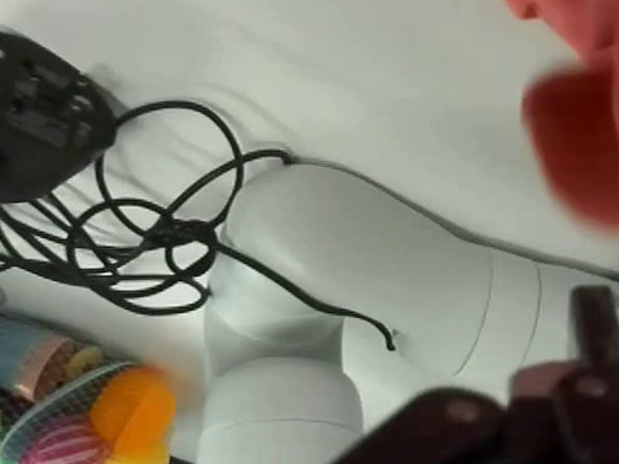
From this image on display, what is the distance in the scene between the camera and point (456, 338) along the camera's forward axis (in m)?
0.430

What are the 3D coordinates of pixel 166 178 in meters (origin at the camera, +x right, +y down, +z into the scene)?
(-0.069, -0.027, 0.474)

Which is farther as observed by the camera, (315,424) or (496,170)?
(496,170)

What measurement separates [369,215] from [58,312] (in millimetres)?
267

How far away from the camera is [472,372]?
0.439 m

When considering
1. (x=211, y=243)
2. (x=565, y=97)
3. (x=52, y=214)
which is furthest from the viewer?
(x=52, y=214)

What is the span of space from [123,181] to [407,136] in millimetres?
151

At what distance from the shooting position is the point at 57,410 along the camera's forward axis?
63.1 cm

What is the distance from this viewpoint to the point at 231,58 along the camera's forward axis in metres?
0.398

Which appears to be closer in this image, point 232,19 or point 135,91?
point 232,19

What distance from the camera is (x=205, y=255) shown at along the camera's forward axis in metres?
0.435

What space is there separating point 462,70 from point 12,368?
36.1 centimetres

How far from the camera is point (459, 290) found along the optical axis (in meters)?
0.431

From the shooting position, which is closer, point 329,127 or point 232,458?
point 232,458

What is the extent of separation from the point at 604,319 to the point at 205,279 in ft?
1.080

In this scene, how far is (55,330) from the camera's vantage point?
2.087 ft

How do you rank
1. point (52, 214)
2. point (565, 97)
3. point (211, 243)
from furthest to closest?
point (52, 214) → point (211, 243) → point (565, 97)

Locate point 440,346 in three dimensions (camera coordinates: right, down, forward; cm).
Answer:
(6.3, 5.6, 43.4)

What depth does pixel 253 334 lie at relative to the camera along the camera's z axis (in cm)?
44.2

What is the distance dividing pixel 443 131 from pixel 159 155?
0.462ft

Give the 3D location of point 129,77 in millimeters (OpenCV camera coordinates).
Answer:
(-76, -68, 421)

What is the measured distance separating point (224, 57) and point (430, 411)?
0.300 meters

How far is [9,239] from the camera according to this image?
0.540 meters
